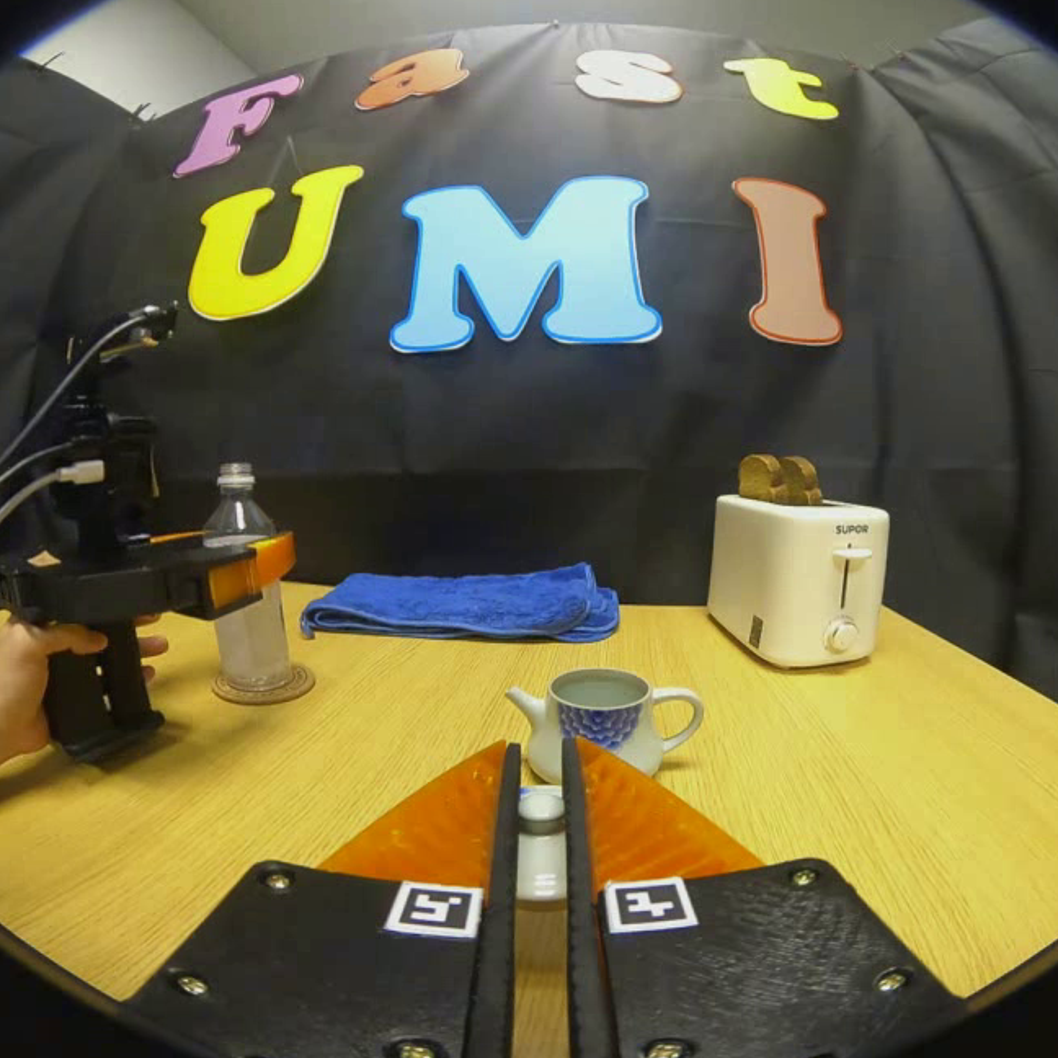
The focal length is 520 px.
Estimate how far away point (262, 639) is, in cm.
35.7
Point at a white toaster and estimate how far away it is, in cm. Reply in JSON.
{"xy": [797, 575], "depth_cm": 41.3}
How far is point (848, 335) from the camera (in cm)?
60.4
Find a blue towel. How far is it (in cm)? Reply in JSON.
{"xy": [551, 603], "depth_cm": 57.6}
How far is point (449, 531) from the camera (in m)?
0.685
